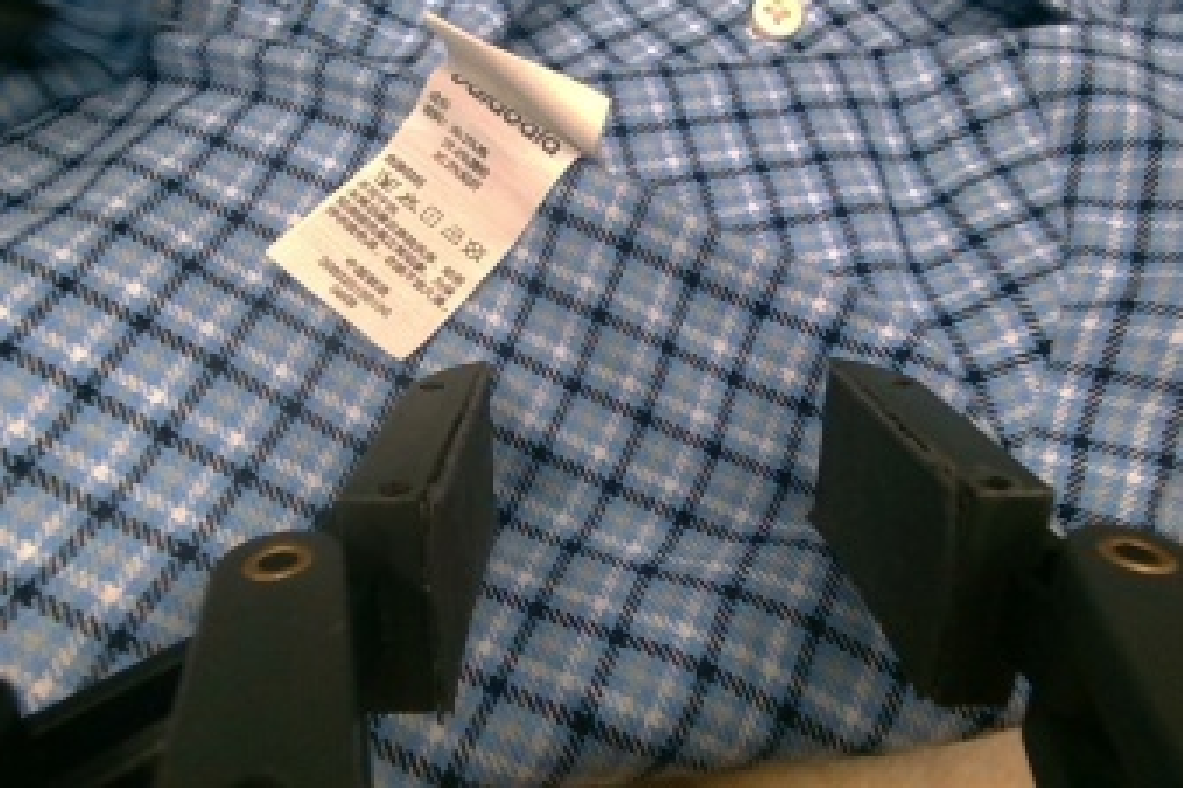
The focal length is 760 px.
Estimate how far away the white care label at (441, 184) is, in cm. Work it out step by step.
Actual span ≈ 5.4 cm
Edges: (349, 321), (527, 60)
Apparent span = √((527 - 349)² + (321 - 60)²) = 316 px
Depth = focal length · actual span / apparent span = 760 · 5.4 / 316 = 13.0 cm
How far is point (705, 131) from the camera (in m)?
0.143
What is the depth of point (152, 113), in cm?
13.5
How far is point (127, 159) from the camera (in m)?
0.130
